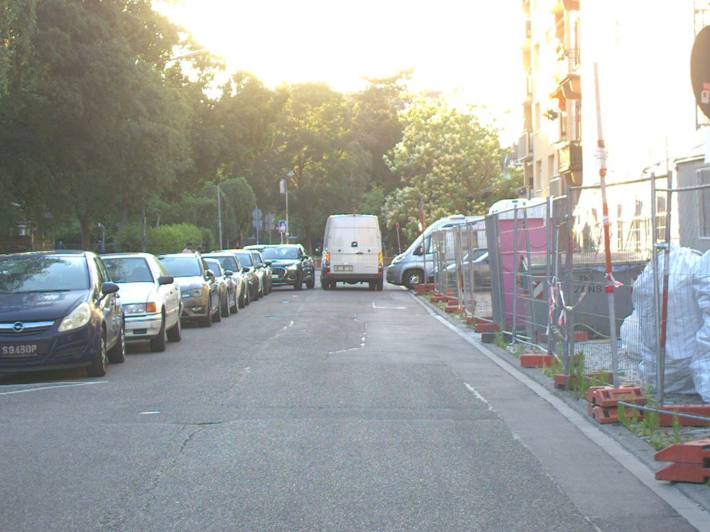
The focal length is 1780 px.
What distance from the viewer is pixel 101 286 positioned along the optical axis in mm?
20766

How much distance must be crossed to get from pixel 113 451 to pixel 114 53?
3240cm

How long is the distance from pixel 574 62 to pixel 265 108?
1290 centimetres

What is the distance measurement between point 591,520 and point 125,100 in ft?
117

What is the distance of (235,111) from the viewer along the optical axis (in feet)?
229

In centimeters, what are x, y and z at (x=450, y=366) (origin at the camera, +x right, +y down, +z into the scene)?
(116, 122, 2180)

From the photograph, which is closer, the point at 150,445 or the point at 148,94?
the point at 150,445

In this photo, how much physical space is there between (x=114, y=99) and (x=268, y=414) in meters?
29.6

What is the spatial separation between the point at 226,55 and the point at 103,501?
64.6m

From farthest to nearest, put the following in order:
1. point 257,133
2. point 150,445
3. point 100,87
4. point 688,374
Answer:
1. point 257,133
2. point 100,87
3. point 688,374
4. point 150,445

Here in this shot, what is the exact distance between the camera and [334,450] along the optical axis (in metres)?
13.0

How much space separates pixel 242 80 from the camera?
7400 cm

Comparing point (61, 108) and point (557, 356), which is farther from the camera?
point (61, 108)

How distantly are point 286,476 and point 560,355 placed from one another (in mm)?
9986

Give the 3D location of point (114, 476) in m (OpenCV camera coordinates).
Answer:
(-1.56, 1.36, 11.58)

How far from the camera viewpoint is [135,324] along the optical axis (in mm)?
24469

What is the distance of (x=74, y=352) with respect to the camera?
19.6 metres

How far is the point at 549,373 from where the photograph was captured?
2045 centimetres

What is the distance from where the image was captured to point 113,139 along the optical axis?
145ft

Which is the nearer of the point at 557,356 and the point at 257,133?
the point at 557,356

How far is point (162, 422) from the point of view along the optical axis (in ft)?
50.2

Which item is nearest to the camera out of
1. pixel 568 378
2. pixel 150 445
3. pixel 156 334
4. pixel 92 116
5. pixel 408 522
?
pixel 408 522

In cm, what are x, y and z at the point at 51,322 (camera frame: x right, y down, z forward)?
(-334, 61, 1959)
